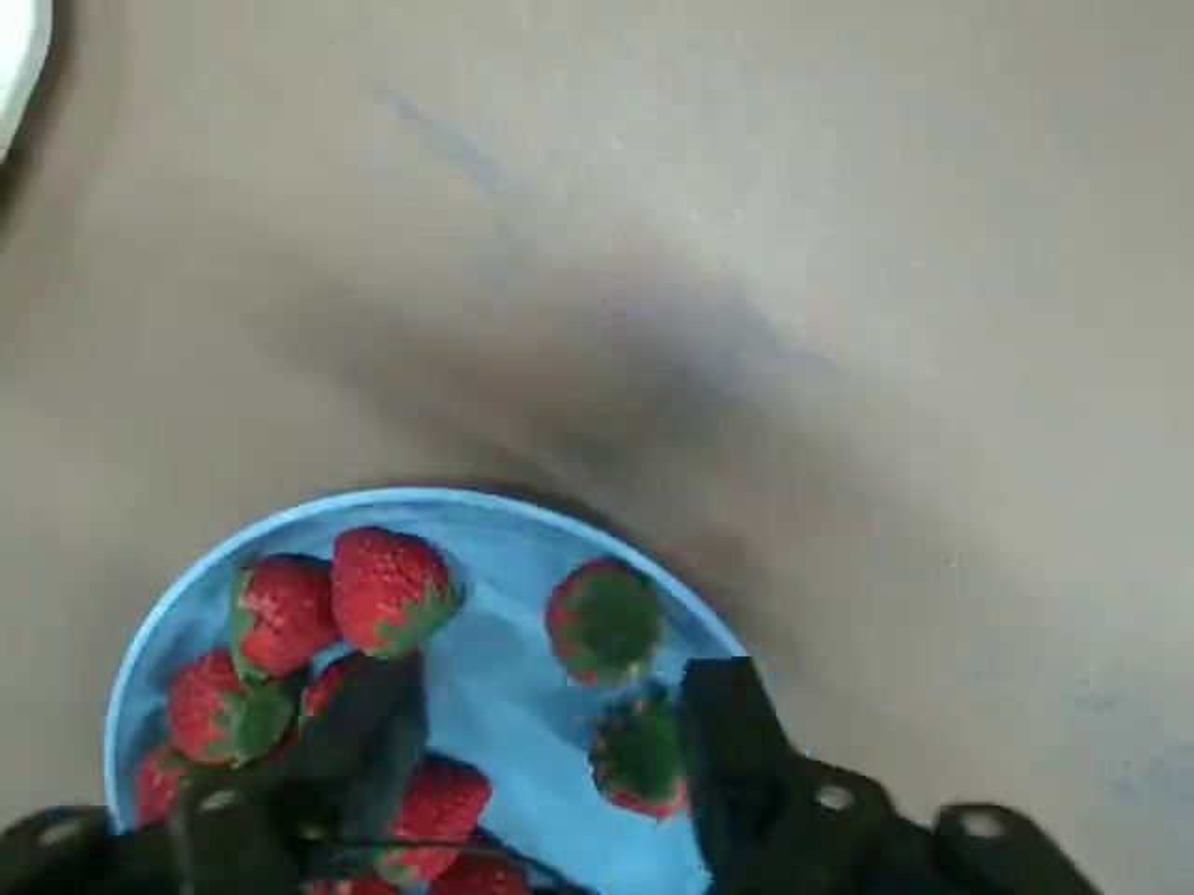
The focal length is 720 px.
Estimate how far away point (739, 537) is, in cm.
20.5
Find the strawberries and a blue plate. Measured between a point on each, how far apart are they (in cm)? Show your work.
Strawberries: pixel (388, 590), depth ≈ 18.4 cm
Blue plate: pixel (513, 700), depth ≈ 21.6 cm
Offset in the image plane ≈ 4.8 cm
Depth offset = 21.6 − 18.4 = 3.2 cm
Distance = √(offset in the image plane² + depth offset²) = √(4.8² + 3.2²) = 5.8 cm
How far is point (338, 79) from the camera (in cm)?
18.1
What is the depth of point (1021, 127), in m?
0.175
